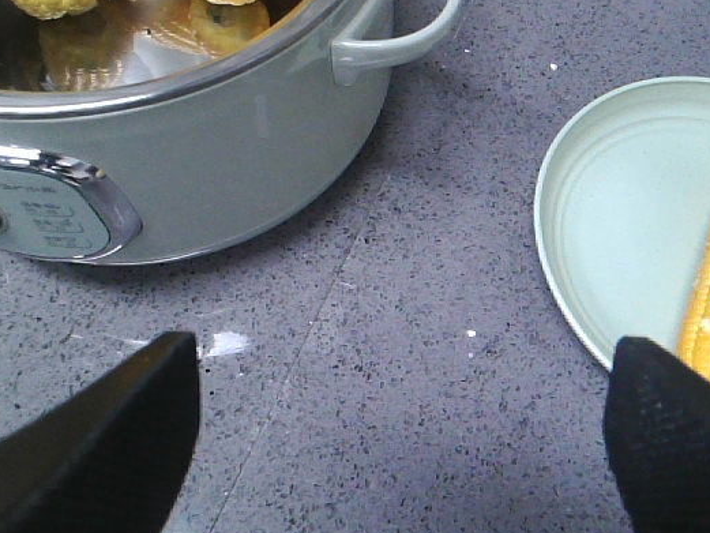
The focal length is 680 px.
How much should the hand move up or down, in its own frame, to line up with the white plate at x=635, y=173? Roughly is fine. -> down by 4 centimetres
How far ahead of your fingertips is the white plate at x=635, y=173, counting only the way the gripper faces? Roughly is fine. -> 25 centimetres
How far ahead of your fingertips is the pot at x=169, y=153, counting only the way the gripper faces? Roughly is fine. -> 13 centimetres
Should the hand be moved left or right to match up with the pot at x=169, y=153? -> left
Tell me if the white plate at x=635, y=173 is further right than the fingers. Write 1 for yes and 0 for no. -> 1
